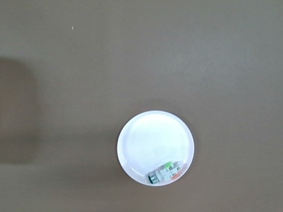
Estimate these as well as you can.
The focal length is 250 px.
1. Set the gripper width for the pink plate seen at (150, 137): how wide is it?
18.7 centimeters
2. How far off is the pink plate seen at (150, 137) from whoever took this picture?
60.3 centimeters
